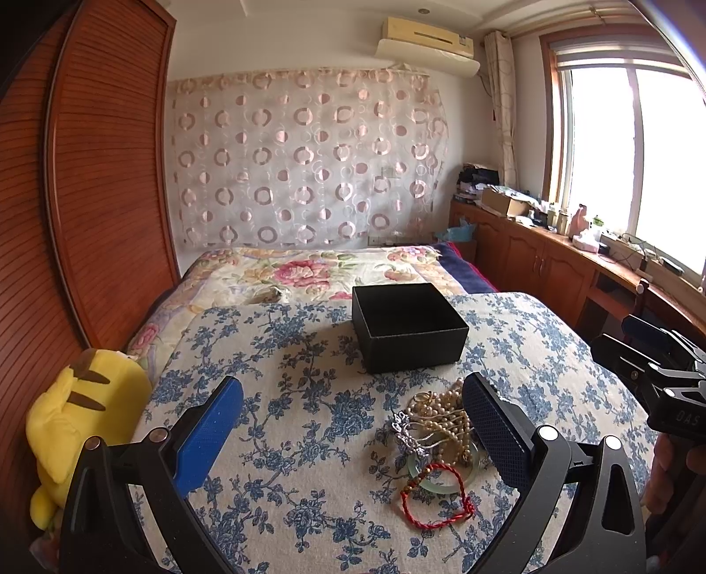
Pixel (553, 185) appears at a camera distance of 148 centimeters.
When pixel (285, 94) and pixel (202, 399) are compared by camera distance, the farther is pixel (285, 94).
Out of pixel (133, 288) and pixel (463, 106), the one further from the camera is pixel (463, 106).
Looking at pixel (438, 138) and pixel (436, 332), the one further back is pixel (438, 138).
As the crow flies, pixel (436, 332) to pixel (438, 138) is 222 centimeters.
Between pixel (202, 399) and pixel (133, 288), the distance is 87 centimeters.
